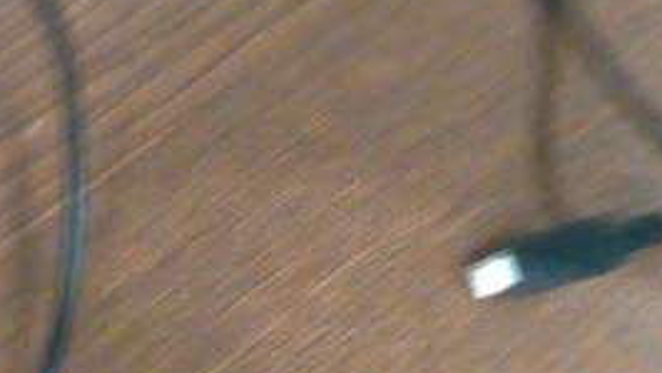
Can you tell how far the point at (240, 274) is from the camera? Roughly is fine.
About 183 millimeters.
What depth does the camera see the point at (571, 361) at? Roughly is fine.
About 171 millimeters.
Compute the depth of the point at (396, 105) in camera coordinates. Roughly is fine.
About 191 millimeters.
Camera-to-point at (339, 259) range? Roughly is fine.
About 182 millimeters.
Tell me how far into the scene the point at (13, 78) sits, measured from the camera. Roughly is fine.
About 202 millimeters.
Could you estimate how far the point at (235, 187) is from the camera? Roughly is fine.
About 189 millimeters.
Please give distance of the point at (143, 346) from the point at (240, 274). Roughly is fine.
About 27 millimeters.
